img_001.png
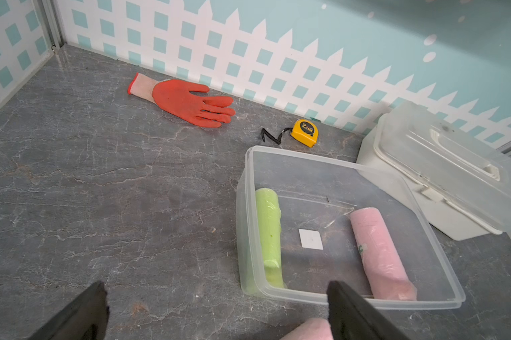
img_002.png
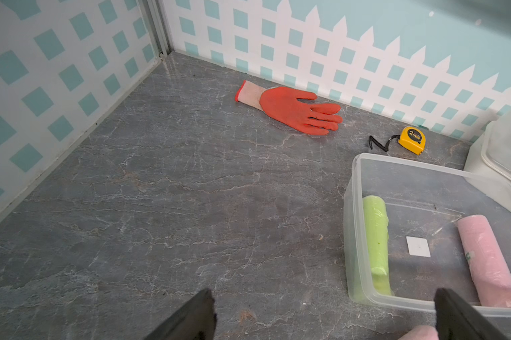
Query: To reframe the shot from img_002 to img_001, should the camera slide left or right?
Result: Right
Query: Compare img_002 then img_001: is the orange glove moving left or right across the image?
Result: Left
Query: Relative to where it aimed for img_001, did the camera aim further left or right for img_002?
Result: Left
